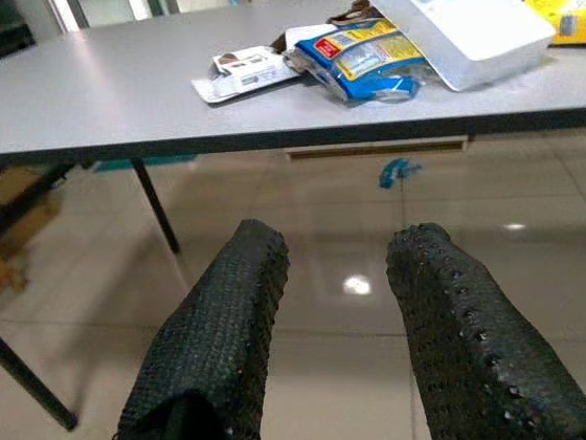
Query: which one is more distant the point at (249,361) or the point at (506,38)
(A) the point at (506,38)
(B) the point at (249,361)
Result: (A)
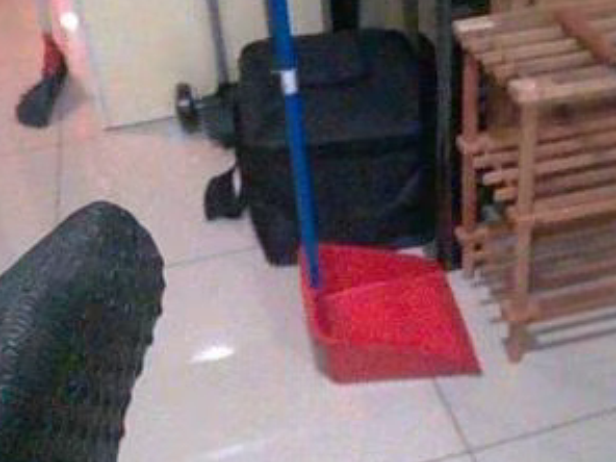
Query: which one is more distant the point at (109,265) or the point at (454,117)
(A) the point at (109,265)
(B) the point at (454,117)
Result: (B)
